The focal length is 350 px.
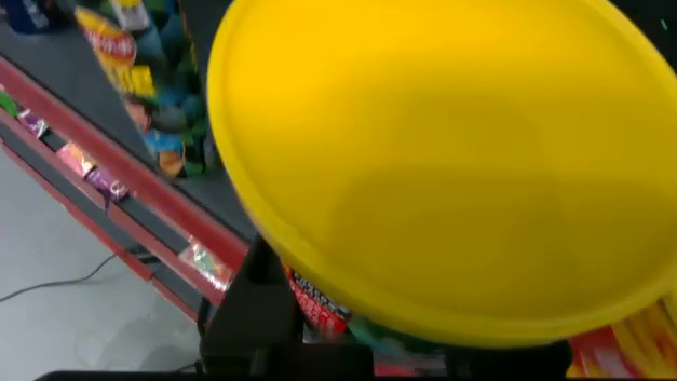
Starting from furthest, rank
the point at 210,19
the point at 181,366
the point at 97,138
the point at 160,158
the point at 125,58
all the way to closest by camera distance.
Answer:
the point at 181,366, the point at 210,19, the point at 97,138, the point at 160,158, the point at 125,58

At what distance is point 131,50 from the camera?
222mm

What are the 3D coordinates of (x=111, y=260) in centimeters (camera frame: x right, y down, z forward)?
(-78.2, 24.2, 121.3)

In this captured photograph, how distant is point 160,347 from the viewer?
1.092 metres

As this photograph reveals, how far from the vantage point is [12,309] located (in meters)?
1.126

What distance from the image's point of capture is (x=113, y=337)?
1.111 meters

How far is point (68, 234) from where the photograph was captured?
1.241 metres

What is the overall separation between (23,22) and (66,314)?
1.025 m

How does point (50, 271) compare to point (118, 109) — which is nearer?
point (118, 109)

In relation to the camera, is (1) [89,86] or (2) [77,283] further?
(2) [77,283]

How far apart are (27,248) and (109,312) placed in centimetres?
38.5

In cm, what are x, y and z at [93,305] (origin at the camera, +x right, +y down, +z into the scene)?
(-80.1, 37.7, 115.0)

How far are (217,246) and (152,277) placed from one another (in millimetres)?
947

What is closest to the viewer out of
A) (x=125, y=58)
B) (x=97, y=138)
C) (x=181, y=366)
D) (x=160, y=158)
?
(x=125, y=58)

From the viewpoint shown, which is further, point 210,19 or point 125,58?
point 210,19

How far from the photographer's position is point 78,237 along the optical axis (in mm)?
1236

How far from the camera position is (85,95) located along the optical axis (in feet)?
1.399

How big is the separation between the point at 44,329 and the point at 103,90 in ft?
3.547

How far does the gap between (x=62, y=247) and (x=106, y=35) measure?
132.8 cm

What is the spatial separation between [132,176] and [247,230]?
0.156 metres

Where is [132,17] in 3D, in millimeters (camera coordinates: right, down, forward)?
(-120, -101, 205)

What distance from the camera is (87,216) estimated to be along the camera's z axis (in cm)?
120.7

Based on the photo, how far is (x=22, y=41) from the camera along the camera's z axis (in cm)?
47.3
